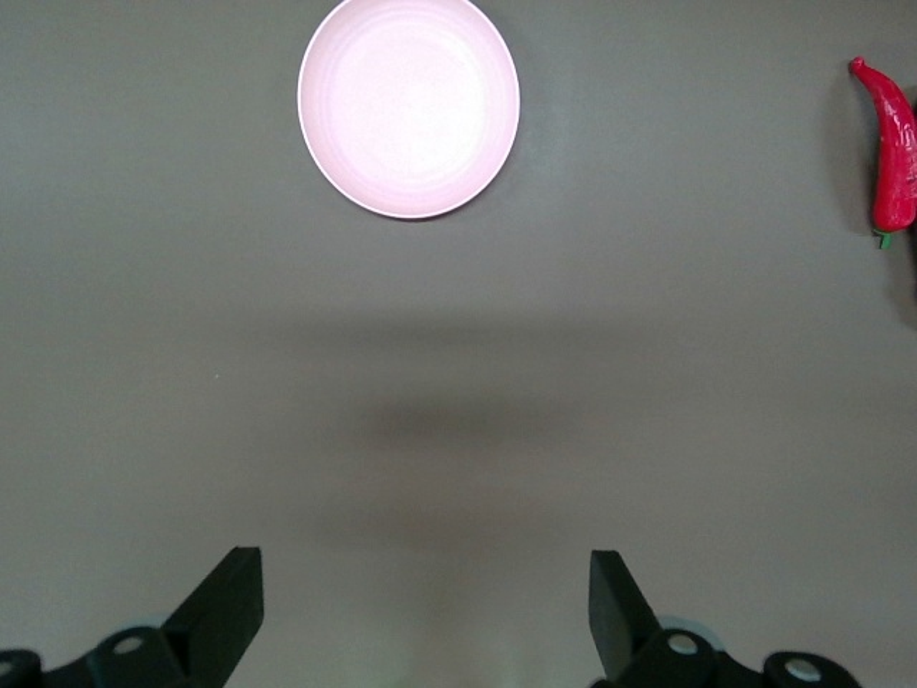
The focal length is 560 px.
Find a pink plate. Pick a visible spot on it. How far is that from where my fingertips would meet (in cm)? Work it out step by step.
Where the fingertips would meet: pixel (428, 560), depth ≈ 16.4 cm
Pink plate: pixel (409, 105), depth ≈ 50.9 cm
Forward = object depth - fingertip depth = 50.9 - 16.4 = 34.5 cm
Right of the fingertips ≈ -3.9 cm
Down from the fingertips ≈ -28.7 cm
Straight-line distance = √(forward² + right² + down²) = √(34.5² + (-3.9)² + (-28.7)²) = 45.0 cm
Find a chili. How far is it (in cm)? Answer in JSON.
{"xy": [890, 148], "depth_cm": 49.1}
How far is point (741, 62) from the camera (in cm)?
50.2
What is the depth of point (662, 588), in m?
0.623
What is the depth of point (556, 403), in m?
0.577
